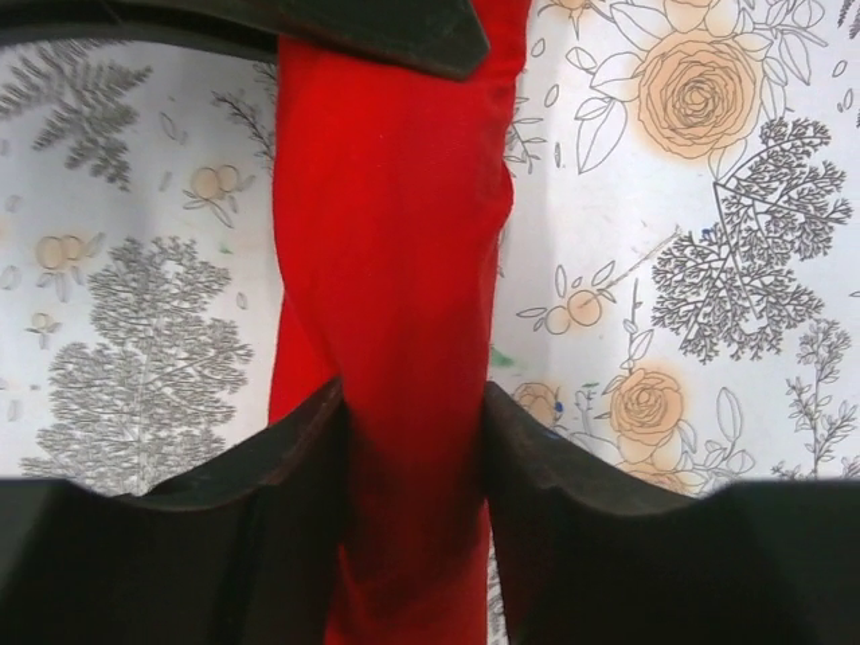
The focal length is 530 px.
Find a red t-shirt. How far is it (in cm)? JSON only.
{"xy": [390, 202], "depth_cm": 12.2}
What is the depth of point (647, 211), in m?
0.18
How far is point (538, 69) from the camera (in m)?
0.17
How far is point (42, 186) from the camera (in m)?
0.18
